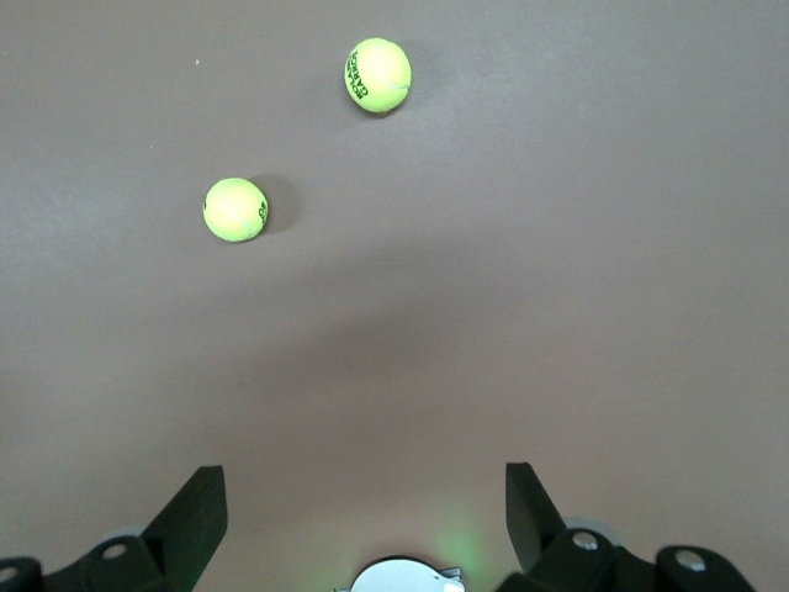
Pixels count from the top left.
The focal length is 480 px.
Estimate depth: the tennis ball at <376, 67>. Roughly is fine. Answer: 18 inches
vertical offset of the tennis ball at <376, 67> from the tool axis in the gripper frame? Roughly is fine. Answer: 10 inches up
